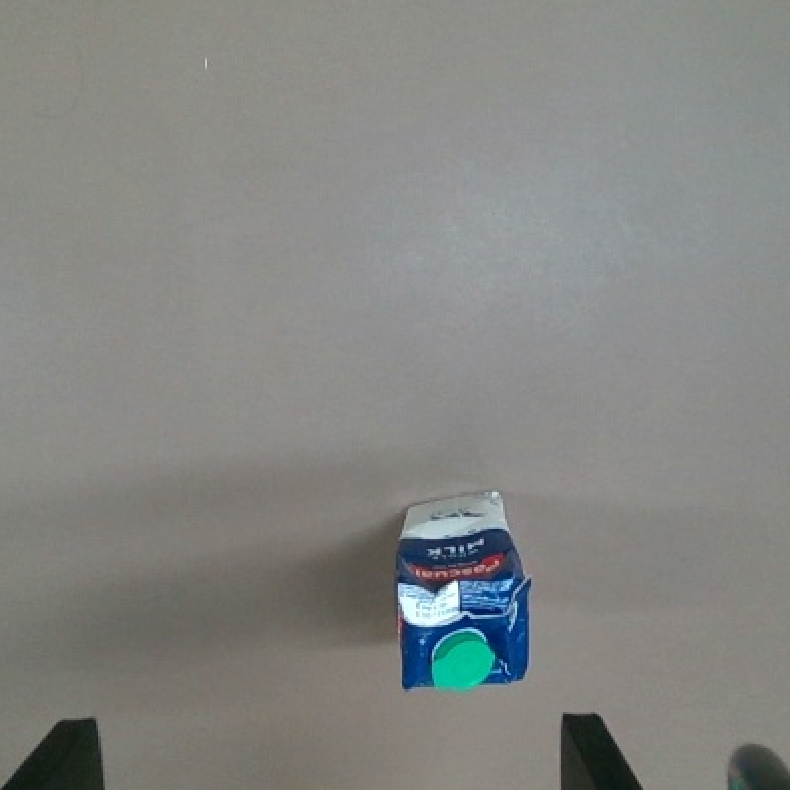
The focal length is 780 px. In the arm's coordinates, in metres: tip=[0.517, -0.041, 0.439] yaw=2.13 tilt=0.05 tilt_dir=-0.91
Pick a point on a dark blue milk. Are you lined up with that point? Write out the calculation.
Dark blue milk: pixel (463, 622)
Going straight down, the gripper lands at: (393, 453)
Offset right in the image ≈ 0.042 m
Offset up in the image ≈ -0.064 m
Image right, in the arm's axes = (cos(yaw), sin(yaw)) = (cos(2.13), sin(2.13)) = (-0.531, 0.848)
Image up, in the arm's axes = (-sin(yaw), cos(yaw)) = (-0.848, -0.531)
Move = offset right · image right + offset up · image up = 0.042 · (-0.531, 0.848) + (-0.064) · (-0.848, -0.531) = (0.032, 0.070) m
Goal = tip + move = (0.517, -0.041) + (0.032, 0.070) = (0.549, 0.029) m
Length of the move = √(0.032² + 0.070²) = 0.077 m
Lined up (within 0.02 m)? 0.077 ≥ 0.02, so no
